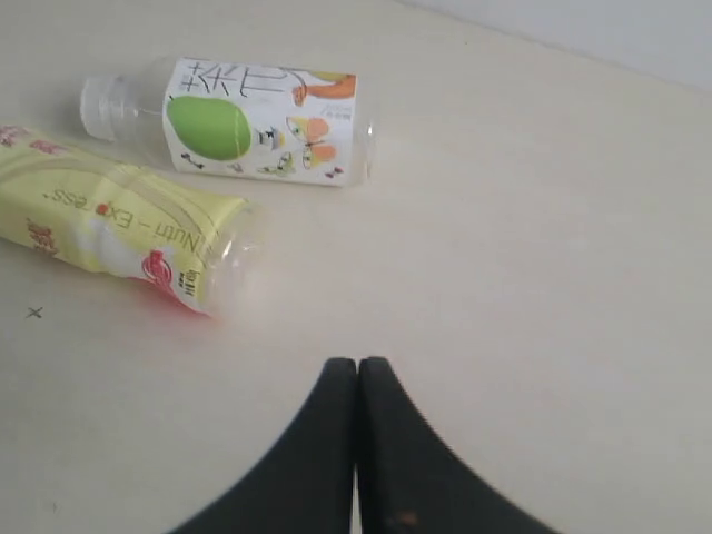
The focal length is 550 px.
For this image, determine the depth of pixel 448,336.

0.312 m

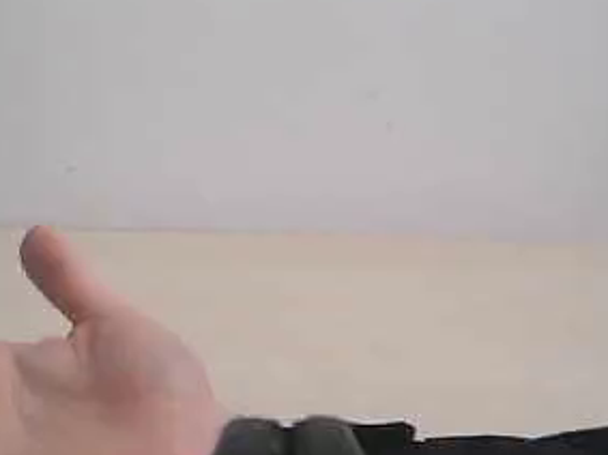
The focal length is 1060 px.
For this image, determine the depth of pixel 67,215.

0.718 m

